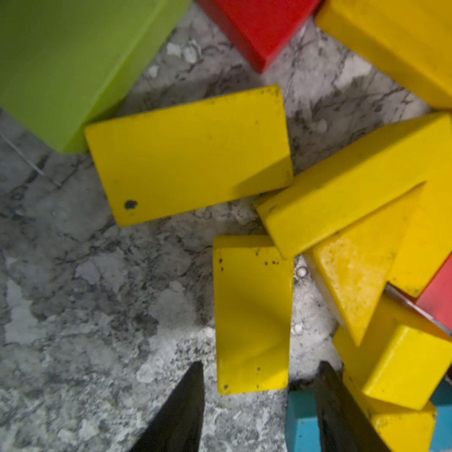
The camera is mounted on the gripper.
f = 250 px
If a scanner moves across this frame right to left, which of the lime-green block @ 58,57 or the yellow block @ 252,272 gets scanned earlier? the yellow block
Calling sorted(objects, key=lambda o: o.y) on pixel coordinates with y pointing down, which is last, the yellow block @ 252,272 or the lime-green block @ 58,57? the yellow block
